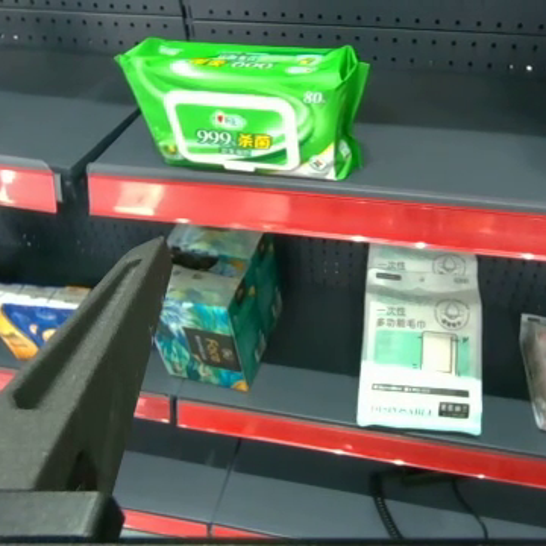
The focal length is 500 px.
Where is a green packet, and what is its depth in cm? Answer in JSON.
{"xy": [247, 106], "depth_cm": 39.2}
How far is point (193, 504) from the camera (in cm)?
90.9
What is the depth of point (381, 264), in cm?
73.2
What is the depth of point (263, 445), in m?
0.985
